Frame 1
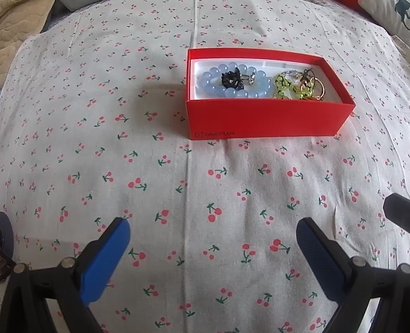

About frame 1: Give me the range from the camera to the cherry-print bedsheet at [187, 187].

18.4 cm.

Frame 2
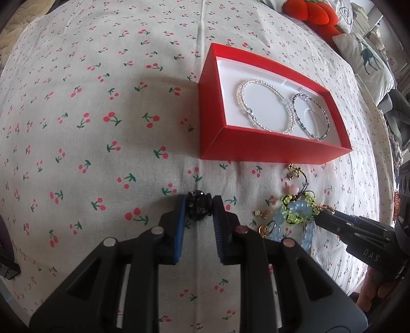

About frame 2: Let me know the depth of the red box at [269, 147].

The depth is 11.3 cm.

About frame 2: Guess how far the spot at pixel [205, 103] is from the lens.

It's roughly 12.8 cm from the lens.

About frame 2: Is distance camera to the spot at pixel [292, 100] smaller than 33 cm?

Yep.

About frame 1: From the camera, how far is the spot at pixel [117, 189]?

Estimated at 18.2 cm.

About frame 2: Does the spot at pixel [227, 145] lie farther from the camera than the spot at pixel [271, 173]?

Nope.

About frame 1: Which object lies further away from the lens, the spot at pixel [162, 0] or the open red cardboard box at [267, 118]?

I think the spot at pixel [162, 0].

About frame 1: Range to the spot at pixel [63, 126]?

It's roughly 21.7 cm from the lens.

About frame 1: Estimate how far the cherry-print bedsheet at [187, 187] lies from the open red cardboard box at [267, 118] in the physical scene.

They're about 10.0 cm apart.

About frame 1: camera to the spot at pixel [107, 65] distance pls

Maybe 27.2 cm.

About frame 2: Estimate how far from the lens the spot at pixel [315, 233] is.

Its depth is about 14.1 cm.

